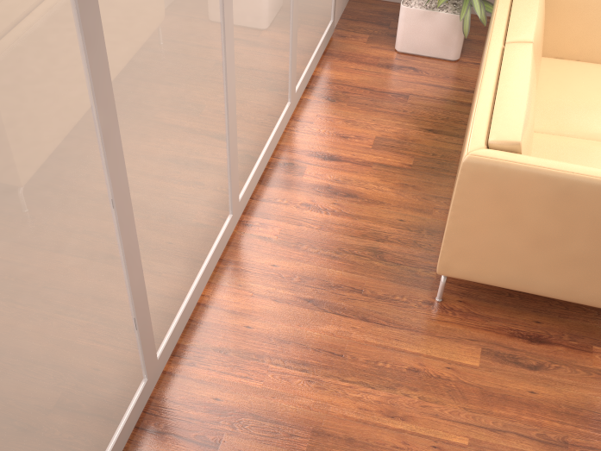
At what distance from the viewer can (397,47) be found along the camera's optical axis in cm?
508

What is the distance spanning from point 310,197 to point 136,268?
1525mm

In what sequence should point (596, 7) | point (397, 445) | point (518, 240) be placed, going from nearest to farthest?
point (397, 445)
point (518, 240)
point (596, 7)

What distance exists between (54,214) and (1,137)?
0.33 metres

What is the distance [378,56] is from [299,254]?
6.38ft

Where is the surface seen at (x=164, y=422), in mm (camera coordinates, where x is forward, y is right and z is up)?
(2882, -528, -762)

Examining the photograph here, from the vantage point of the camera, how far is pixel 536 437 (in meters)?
2.89

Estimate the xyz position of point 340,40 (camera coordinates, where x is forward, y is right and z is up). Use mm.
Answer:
(5186, 263, 1211)

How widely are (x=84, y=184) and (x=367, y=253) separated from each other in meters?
1.80

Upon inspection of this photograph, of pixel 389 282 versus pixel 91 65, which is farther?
pixel 389 282

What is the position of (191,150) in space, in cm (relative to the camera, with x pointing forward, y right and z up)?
(292, -41, 28)

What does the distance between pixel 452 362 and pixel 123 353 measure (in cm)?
137

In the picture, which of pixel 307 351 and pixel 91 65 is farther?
pixel 307 351

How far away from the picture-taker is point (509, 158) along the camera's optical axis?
9.49ft

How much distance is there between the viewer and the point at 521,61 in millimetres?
3364

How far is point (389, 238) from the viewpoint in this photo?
3.73 meters

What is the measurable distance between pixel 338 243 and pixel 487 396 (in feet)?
3.48

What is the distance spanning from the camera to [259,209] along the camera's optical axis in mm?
3865

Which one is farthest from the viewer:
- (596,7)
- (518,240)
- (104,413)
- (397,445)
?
(596,7)

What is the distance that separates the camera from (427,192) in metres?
4.01

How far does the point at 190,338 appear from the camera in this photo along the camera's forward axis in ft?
10.5

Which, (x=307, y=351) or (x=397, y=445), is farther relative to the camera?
(x=307, y=351)

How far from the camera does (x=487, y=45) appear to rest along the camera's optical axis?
3555 millimetres
